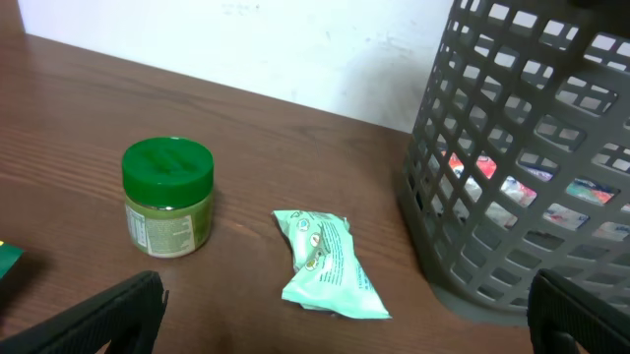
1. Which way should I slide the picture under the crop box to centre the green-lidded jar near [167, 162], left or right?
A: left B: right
B
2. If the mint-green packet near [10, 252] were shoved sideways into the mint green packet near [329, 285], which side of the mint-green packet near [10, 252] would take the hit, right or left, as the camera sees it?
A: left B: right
B
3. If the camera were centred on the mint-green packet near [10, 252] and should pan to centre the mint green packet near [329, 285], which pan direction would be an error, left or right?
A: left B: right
A
